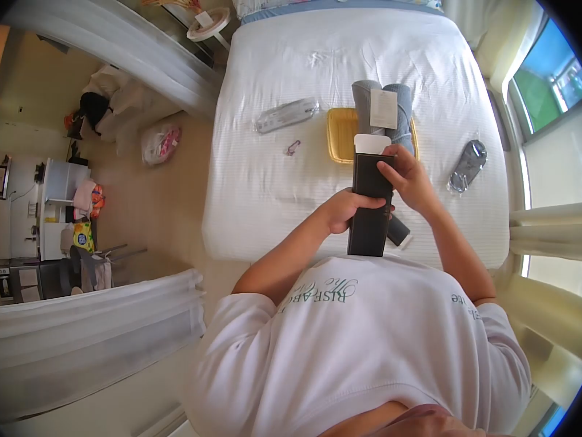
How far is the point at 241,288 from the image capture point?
38.7cm

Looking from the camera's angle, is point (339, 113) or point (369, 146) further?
point (339, 113)

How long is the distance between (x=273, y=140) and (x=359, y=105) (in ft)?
1.301

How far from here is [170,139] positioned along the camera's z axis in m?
1.737

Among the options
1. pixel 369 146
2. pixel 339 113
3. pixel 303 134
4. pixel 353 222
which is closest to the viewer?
pixel 369 146

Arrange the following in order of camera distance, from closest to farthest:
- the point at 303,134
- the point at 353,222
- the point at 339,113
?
the point at 353,222
the point at 339,113
the point at 303,134

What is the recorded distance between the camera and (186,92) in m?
1.167

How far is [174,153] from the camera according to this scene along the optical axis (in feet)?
5.792

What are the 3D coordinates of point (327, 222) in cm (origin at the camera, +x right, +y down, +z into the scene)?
(6.2, 0.6, 38.2)

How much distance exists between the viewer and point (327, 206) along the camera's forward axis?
381mm

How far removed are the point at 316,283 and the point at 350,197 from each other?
0.171m

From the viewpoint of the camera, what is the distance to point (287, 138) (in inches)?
35.80

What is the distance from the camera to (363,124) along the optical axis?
2.364 feet

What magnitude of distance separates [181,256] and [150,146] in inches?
40.81

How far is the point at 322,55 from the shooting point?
87.9 cm

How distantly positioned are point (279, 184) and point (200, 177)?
113.8cm

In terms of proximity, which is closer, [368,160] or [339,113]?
[368,160]

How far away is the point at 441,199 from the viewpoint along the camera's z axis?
2.334ft

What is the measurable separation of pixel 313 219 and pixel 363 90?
568mm

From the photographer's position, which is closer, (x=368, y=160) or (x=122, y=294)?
(x=368, y=160)

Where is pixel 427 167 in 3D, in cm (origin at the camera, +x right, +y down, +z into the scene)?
(53.1, -20.1, 73.6)

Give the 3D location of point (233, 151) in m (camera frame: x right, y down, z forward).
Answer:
(-0.255, -0.304, 0.961)

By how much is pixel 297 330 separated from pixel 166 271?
6.714ft
